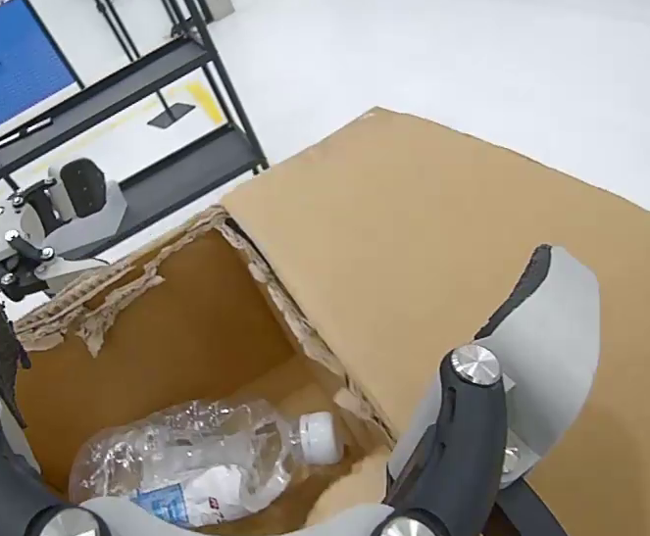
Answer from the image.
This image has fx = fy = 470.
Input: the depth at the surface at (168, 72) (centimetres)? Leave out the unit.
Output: 114
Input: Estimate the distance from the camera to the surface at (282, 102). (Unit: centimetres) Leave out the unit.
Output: 237
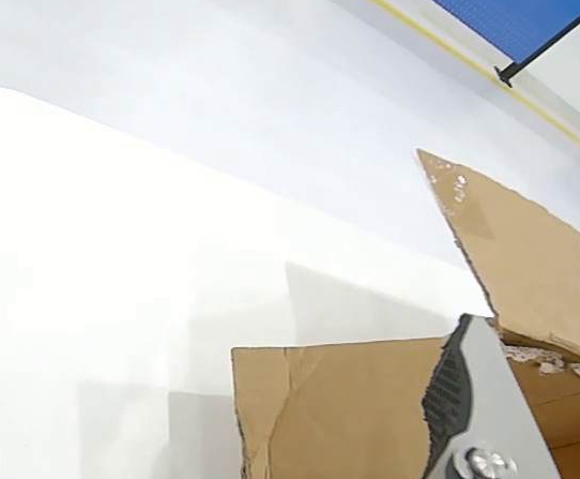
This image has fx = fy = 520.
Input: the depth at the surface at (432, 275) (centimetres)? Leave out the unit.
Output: 58
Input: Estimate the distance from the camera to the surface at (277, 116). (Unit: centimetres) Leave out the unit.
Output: 182
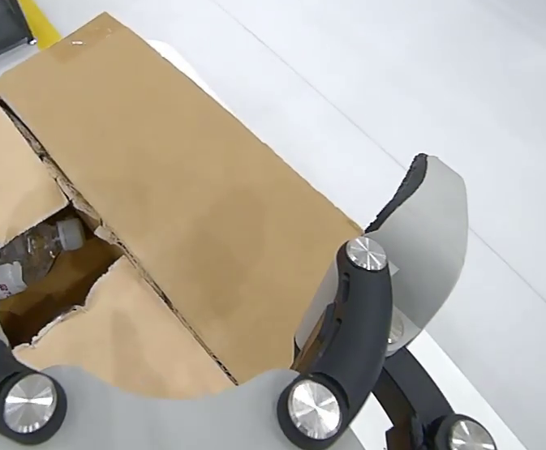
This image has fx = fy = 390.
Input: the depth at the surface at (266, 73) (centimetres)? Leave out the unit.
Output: 133
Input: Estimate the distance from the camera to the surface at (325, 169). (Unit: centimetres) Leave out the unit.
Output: 124
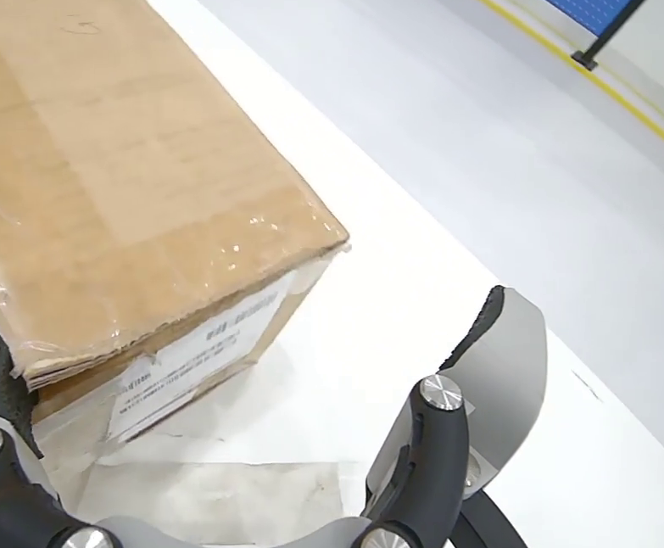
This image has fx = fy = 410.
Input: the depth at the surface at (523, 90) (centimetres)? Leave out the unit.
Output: 201
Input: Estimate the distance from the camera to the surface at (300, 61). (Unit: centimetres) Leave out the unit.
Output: 160
